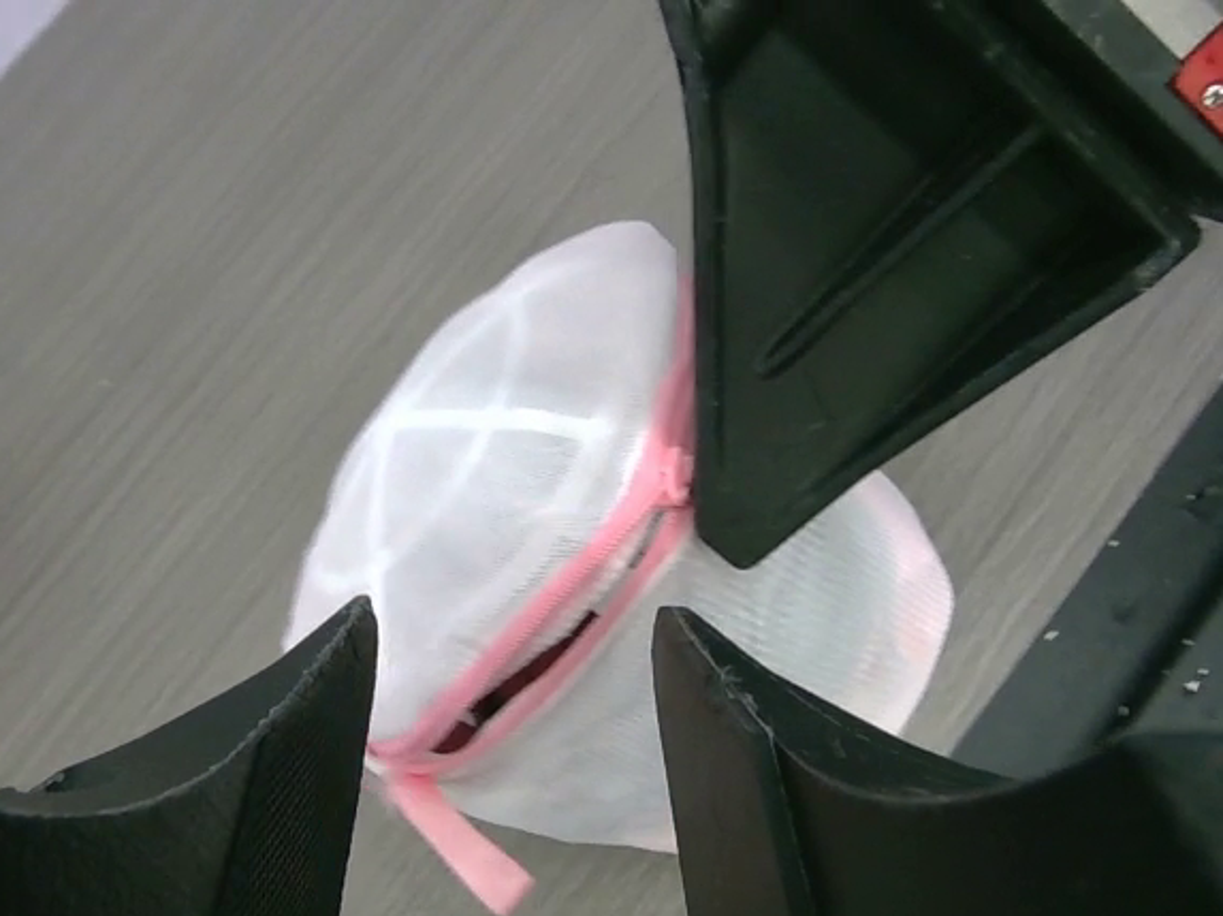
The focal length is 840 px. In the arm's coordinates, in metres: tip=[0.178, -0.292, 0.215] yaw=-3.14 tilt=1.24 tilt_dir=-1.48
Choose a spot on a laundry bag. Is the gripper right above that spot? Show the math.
Laundry bag: pixel (509, 517)
Where the gripper would land: (535, 630)
Gap right in the picture ≈ -0.004 m
Gap up in the picture ≈ 0.021 m
Picture right, in the arm's axes = (cos(yaw), sin(yaw)) = (cos(-3.14), sin(-3.14)) = (-1.000, -0.002)
Picture up, in the arm's axes = (-sin(yaw), cos(yaw)) = (0.002, -1.000)
Move = gap right × picture right + gap up × picture up = -0.004 × (-1.000, -0.002) + 0.021 × (0.002, -1.000) = (0.004, -0.021) m
Target = tip + move = (0.178, -0.292) + (0.004, -0.021) = (0.182, -0.313) m
Distance to move = √(0.004² + (-0.021)²) = 0.021 m
Lined up (within 0.02 m)? 0.021 ≥ 0.02, so no
